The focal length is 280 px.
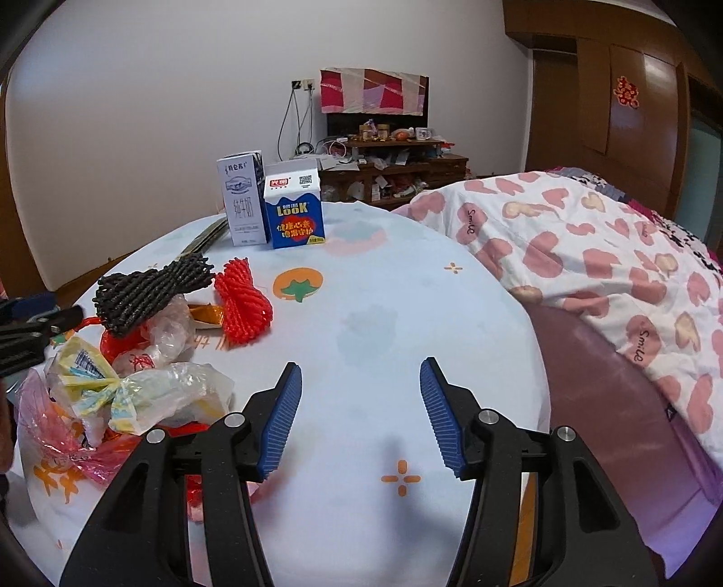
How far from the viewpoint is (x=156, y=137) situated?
132.1 centimetres

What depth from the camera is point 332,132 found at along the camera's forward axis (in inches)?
71.56

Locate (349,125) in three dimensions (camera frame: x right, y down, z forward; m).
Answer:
(-0.063, -1.288, 1.827)

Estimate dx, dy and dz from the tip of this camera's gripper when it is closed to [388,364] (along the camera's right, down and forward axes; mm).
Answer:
(22, 13, 70)

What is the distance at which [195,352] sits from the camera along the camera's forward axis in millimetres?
214

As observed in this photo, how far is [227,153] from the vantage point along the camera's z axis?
1.677 m

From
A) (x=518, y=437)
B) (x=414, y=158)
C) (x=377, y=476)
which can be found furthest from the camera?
(x=414, y=158)

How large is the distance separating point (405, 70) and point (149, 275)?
263.9cm

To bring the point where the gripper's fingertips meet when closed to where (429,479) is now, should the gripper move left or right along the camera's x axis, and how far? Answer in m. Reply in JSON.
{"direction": "right", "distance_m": 0.038}

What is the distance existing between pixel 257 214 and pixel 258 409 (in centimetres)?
32.7

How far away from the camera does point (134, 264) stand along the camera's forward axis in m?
0.346

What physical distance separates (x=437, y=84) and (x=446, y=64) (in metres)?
0.276

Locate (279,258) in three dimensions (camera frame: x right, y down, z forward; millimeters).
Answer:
(-99, -48, 341)

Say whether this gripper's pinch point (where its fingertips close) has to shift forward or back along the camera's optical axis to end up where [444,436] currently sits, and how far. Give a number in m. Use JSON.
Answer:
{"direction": "back", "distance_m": 0.050}

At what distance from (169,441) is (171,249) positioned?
0.419m

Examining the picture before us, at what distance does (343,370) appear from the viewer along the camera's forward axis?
0.647 ft

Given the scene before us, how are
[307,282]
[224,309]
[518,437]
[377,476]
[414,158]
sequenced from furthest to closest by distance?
[414,158]
[307,282]
[224,309]
[377,476]
[518,437]

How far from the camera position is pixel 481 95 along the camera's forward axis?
7.473 feet

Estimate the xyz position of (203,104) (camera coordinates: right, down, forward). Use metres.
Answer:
(-1.068, -1.324, 1.369)

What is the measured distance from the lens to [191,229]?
42.7cm

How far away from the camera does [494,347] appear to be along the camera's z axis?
203 mm

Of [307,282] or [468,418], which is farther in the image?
[307,282]

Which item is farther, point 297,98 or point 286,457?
point 297,98

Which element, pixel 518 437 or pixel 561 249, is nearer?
pixel 518 437

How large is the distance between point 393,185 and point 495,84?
2144 millimetres

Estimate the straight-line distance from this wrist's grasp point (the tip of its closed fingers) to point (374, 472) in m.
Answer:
0.063

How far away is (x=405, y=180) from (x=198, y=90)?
1731 millimetres
